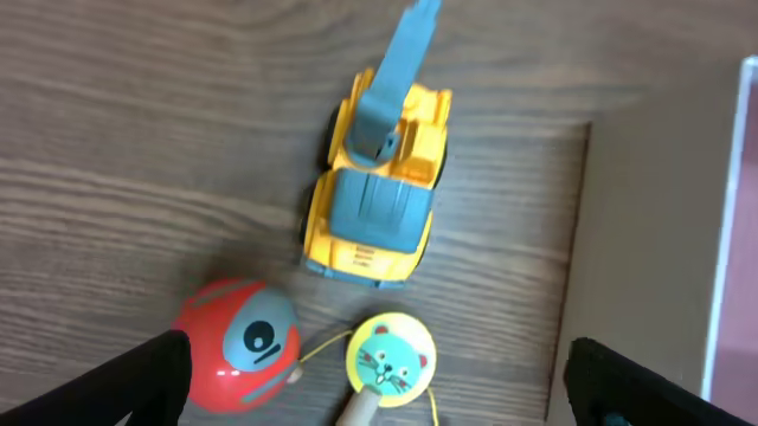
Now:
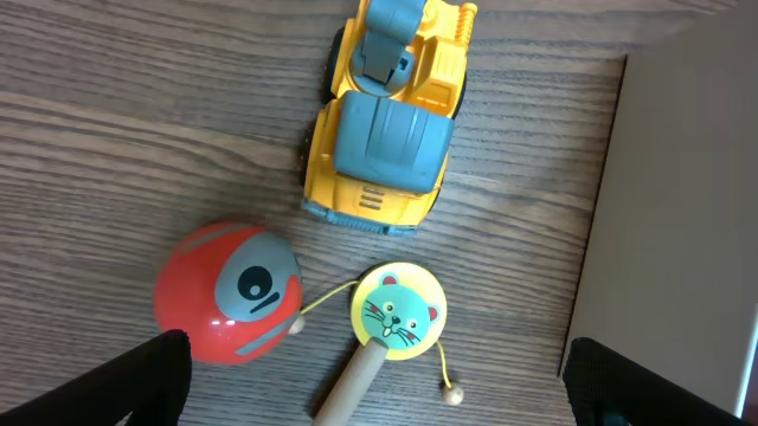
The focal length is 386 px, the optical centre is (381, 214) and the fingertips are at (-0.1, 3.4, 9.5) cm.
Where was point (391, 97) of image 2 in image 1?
[379, 170]
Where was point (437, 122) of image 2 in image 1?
[418, 193]
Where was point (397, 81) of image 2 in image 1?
[384, 156]
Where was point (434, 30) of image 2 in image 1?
[415, 113]
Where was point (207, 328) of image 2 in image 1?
[214, 378]
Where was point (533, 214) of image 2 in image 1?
[513, 266]
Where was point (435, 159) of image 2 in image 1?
[418, 224]
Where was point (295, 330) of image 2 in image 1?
[294, 379]
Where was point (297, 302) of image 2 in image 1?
[296, 352]
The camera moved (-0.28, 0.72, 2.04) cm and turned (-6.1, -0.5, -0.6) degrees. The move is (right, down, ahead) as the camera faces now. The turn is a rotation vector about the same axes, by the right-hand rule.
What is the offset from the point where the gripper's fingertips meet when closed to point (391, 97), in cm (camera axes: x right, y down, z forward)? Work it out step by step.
Match in image 1: (379, 170)
Lens distortion: small
Without the rotation = (379, 170) rotated by (6.1, 0.5, 0.6) degrees = (383, 128)
Parallax in y = 128 - 97 = 31 px
Pixels from centre = 128 - 214 = -86 px
Depth = (focal length · move down - pixels from centre · move ahead) / parallax = (386 · 0.72 - (-86) · 2.04) / 31 = (277.92 - (-175.44)) / 31 = 453.36 / 31 = 14.6 cm
Right of the camera = (x - centre x) · depth / focal length = (391 - 381) · 14.6 / 386 = 0.4 cm
Down from the camera = (y - centre y) · depth / focal length = (97 - 214) · 14.6 / 386 = -4.4 cm
From the fingertips = (right, down, depth) - fingertips = (0.4, -4.4, 14.6) - (-0.1, 3.4, 9.5) = (0.5, -7.8, 5.1) cm
Is that point where the fingertips would close? no
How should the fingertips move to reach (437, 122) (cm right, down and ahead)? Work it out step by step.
Match in image 1: (418, 193)
Lens distortion: small
Without the rotation = (418, 193) rotated by (6.1, 0.5, 0.6) degrees = (422, 152)
Parallax in y = 152 - 122 = 30 px
Pixels from centre = 152 - 214 = -62 px
Depth = (focal length · move down - pixels from centre · move ahead) / parallax = (386 · 0.72 - (-62) · 2.04) / 30 = (277.92 - (-126.48)) / 30 = 404.4 / 30 = 13.5 cm
Right of the camera = (x - centre x) · depth / focal length = (437 - 381) · 13.5 / 386 = 2.0 cm
Down from the camera = (y - centre y) · depth / focal length = (122 - 214) · 13.5 / 386 = -3.2 cm
From the fingertips = (right, down, depth) - fingertips = (2.0, -3.2, 13.5) - (-0.1, 3.4, 9.5) = (2.1, -6.6, 4.0) cm
Is that point where the fingertips would close? no
